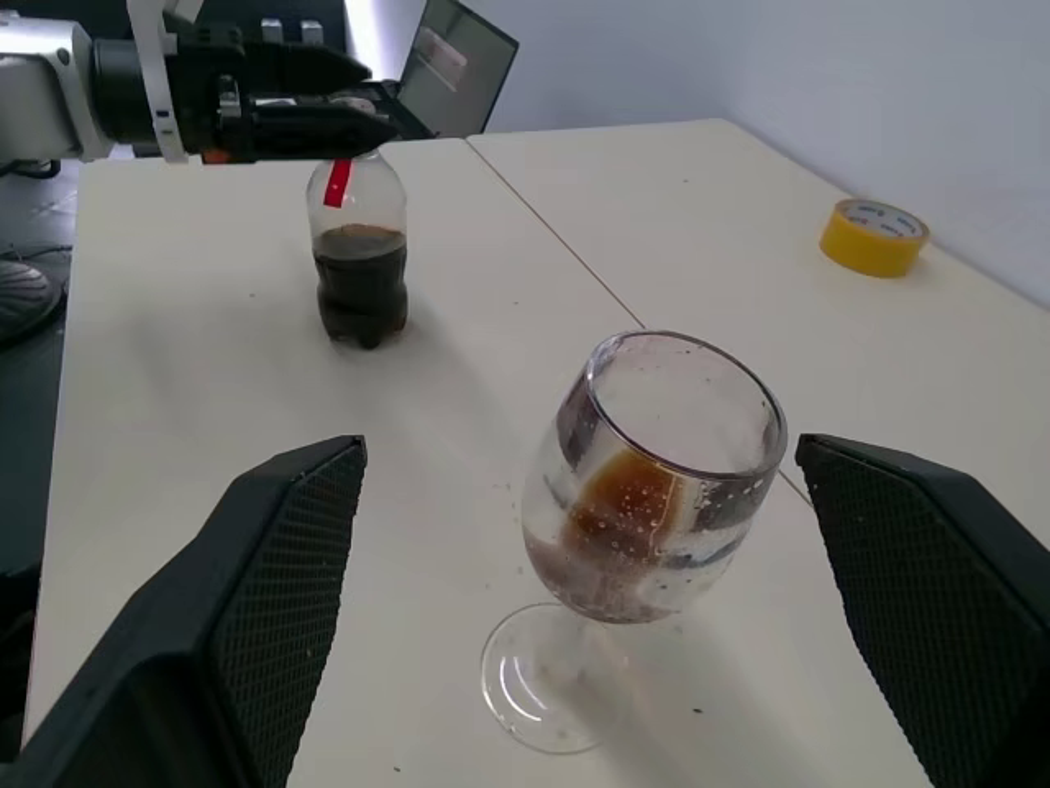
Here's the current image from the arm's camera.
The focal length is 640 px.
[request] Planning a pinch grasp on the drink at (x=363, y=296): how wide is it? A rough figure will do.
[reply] Close to 2 inches.
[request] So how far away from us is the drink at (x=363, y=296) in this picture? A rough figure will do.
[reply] The drink at (x=363, y=296) sits about 16 inches away.
